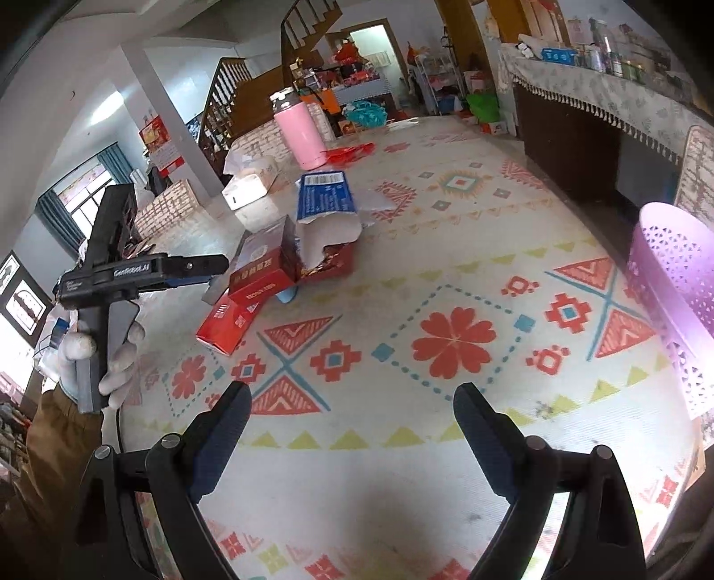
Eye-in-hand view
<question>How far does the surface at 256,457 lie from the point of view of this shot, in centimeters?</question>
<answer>15.9cm.</answer>
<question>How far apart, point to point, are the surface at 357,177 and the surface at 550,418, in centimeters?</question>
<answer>40.1cm.</answer>
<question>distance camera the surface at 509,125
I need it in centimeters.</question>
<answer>200.9cm.</answer>
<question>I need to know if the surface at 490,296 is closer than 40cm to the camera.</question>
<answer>Yep.</answer>
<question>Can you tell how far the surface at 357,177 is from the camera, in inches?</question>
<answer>15.6in.</answer>
